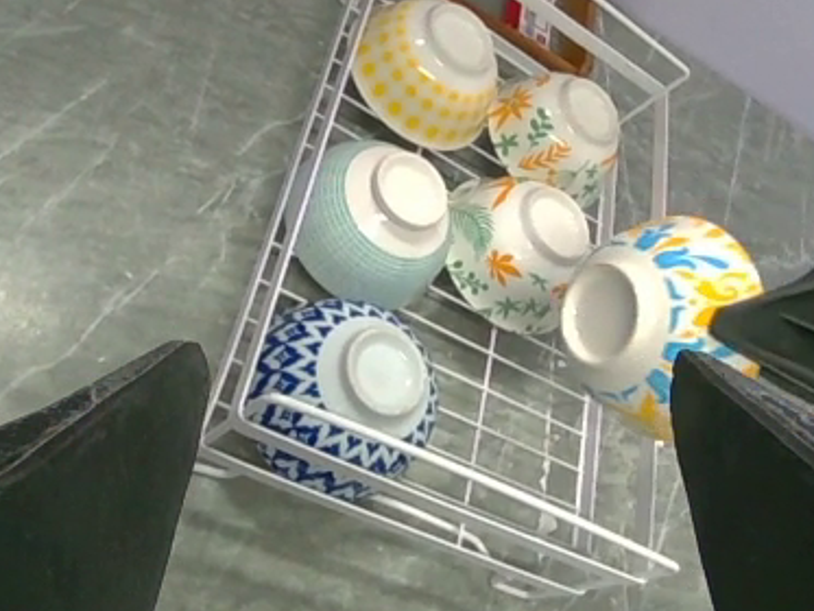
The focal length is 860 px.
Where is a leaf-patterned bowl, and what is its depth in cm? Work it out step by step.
Position in the image: (520, 238)
Endpoints: (482, 312), (536, 184)
Span in pixels = sqrt((536 - 482)^2 + (312 - 184)^2) = 139 px
Actual span ≈ 9.5 cm
Distance = focal length * actual span / span in pixels = 860 * 9.5 / 139 = 58.8 cm
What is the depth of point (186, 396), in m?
0.138
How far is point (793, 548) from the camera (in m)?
0.100
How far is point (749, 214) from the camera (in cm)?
91.2
